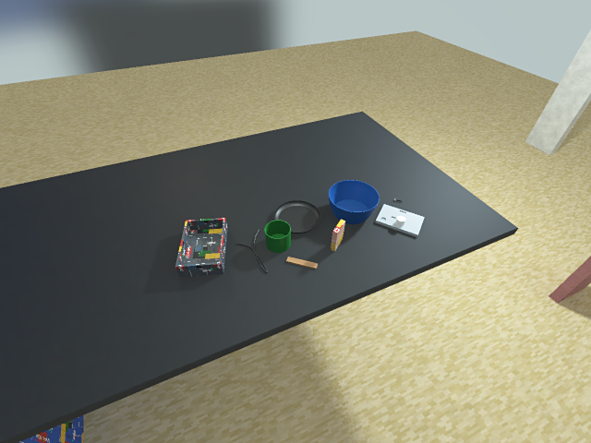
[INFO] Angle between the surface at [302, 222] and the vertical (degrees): 90 deg
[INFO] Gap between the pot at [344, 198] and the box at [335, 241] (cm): 4.7 cm
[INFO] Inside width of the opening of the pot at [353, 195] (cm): 15.2 cm
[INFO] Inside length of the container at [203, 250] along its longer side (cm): 16.0 cm
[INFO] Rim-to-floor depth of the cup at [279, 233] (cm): 5.6 cm
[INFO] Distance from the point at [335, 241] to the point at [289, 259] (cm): 13.7 cm
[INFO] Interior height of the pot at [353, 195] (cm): 6.7 cm
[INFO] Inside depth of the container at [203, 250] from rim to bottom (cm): 3.8 cm
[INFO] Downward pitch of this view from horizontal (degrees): 45 deg
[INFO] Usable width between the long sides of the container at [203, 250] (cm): 10.4 cm
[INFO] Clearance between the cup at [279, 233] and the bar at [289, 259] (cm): 2.4 cm
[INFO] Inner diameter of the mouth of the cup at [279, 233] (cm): 6.9 cm
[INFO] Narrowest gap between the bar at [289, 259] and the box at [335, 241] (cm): 6.6 cm
